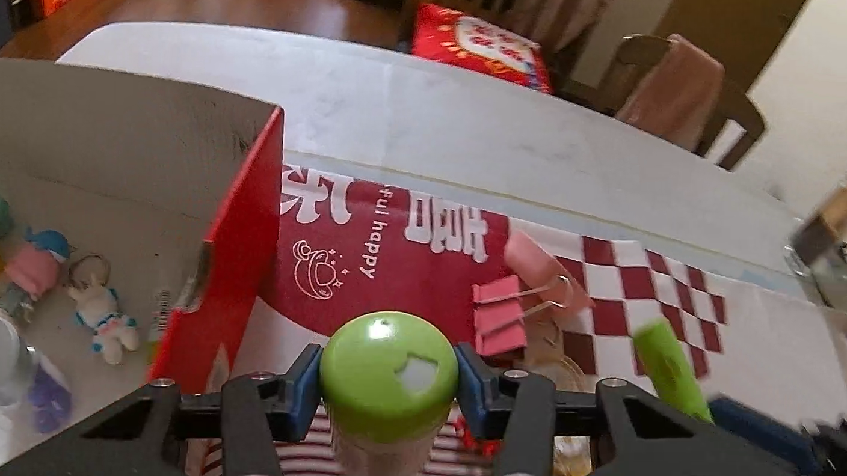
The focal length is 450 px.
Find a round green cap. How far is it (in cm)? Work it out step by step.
Pixel: (387, 367)
Endpoints: (320, 377), (457, 377)
Apparent size = 457 - 320 = 137 px
Real size ≈ 4.0 cm
Depth = focal length · real size / apparent size = 450 · 4.0 / 137 = 13.1 cm
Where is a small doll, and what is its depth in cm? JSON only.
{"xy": [97, 302], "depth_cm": 21.9}
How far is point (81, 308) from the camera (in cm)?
21.7
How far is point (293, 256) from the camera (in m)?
0.289
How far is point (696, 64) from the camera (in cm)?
74.0
